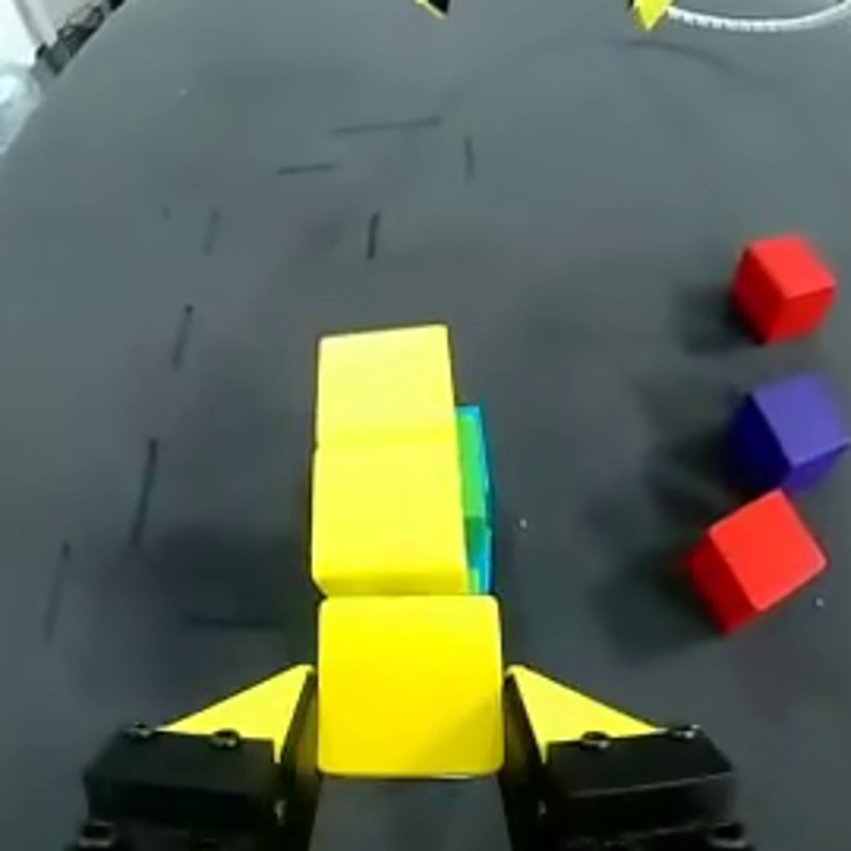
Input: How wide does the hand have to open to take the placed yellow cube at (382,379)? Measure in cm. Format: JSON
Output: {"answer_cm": 3.0}
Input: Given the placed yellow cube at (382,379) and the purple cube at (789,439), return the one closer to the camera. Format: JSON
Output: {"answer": "placed yellow cube"}
